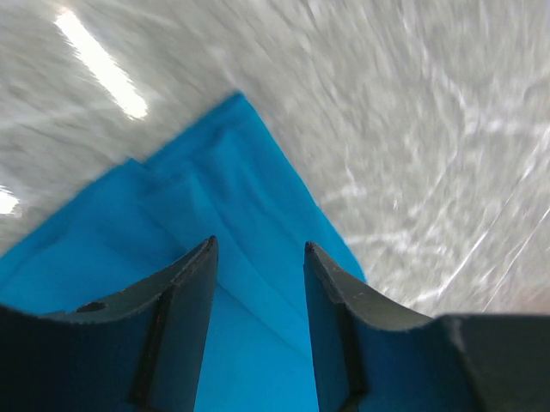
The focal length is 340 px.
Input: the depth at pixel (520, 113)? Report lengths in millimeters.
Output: About 375 millimeters.
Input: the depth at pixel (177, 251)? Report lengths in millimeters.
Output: About 216 millimeters.
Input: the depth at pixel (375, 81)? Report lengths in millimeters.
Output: About 265 millimeters.
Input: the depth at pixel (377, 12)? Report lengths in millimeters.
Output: About 250 millimeters.
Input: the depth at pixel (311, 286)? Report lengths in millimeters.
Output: About 125 millimeters.
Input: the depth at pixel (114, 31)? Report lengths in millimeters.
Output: About 174 millimeters.
